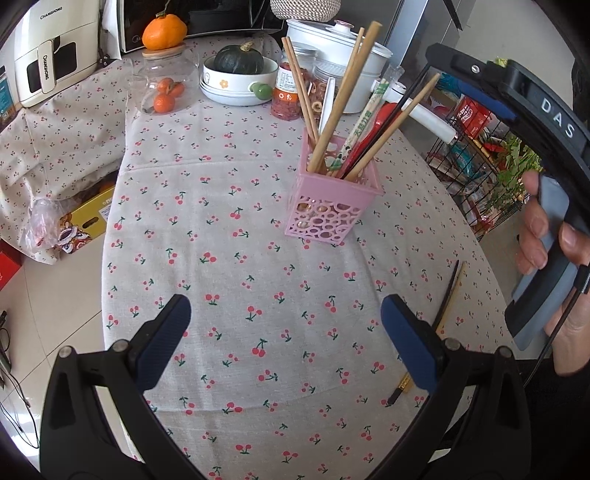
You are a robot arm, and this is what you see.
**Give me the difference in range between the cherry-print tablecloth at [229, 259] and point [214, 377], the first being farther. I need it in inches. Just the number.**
2.6

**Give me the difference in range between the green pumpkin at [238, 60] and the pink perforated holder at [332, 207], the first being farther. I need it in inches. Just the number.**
4.0

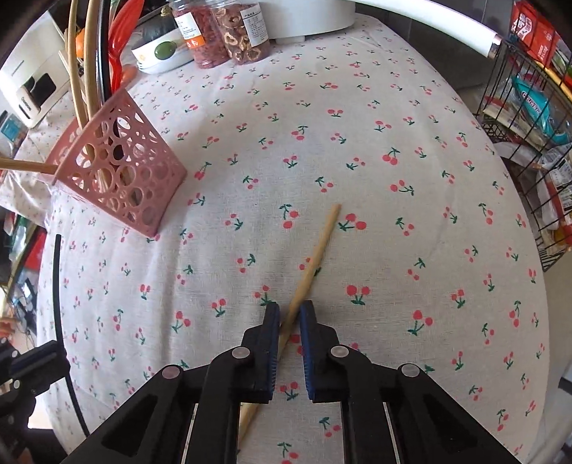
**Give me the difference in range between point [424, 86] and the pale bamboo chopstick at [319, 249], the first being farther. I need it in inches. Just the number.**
1.8

